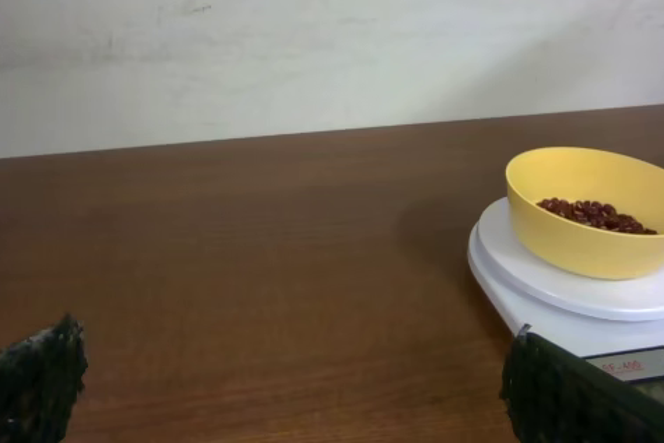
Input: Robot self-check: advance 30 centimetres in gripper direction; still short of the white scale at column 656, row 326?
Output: No
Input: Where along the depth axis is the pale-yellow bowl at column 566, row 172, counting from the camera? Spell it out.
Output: Thirty-six centimetres
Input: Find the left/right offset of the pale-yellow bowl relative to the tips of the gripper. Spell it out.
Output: Right by twenty-one centimetres
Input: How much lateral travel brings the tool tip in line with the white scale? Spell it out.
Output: Right by twenty-two centimetres
